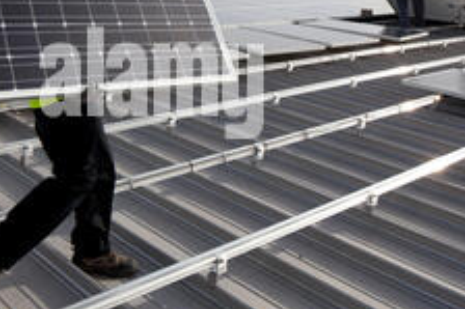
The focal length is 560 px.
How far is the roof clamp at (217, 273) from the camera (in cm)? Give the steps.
Opposite edges: (226, 257), (211, 285)
Physical size ≈ 19.8 cm
Size in pixels = √((226 − 211)² + (285 − 257)²) = 32 px
Distance = focal length × physical size ÷ size in pixels = 560 × 19.8 ÷ 32 = 346.5 cm
